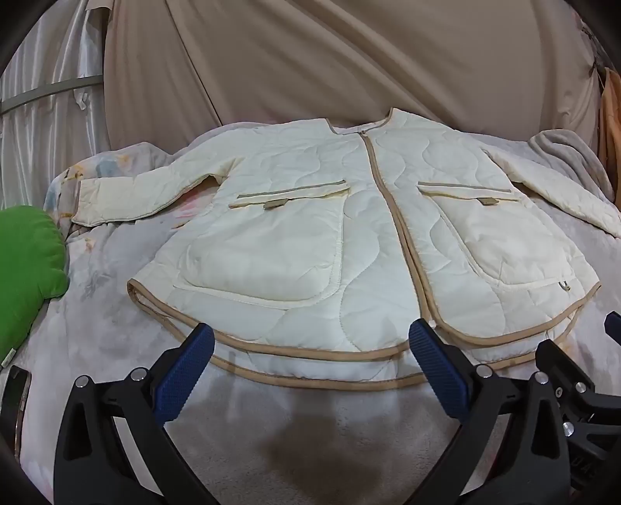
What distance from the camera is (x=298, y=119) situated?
562 millimetres

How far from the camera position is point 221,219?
26.6 centimetres

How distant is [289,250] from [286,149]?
31.1cm

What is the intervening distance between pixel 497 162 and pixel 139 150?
84.1cm

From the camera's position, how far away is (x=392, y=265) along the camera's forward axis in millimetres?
190

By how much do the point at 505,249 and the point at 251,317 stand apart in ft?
0.75

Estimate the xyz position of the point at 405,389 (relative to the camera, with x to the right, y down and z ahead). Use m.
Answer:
(0.057, 0.082, 0.120)

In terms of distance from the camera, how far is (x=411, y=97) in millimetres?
450

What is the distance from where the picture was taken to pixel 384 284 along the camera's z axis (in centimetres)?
17.4

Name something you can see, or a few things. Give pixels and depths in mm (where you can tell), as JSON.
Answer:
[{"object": "cream quilted jacket", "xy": [310, 217], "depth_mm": 251}, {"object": "pale fleece blanket", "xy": [116, 303], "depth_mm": 203}, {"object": "beige curtain", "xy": [330, 58], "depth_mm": 419}, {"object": "green cushion", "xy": [27, 264]}]

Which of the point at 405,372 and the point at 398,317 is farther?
the point at 398,317

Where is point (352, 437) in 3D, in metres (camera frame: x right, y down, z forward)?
(0.024, 0.103, 0.104)

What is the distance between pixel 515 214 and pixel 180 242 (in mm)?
388

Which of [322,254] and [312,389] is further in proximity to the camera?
[322,254]

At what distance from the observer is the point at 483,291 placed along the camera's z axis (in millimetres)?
153

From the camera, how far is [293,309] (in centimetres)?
16.5

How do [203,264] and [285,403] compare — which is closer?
[285,403]

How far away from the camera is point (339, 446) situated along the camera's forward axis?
0.10m
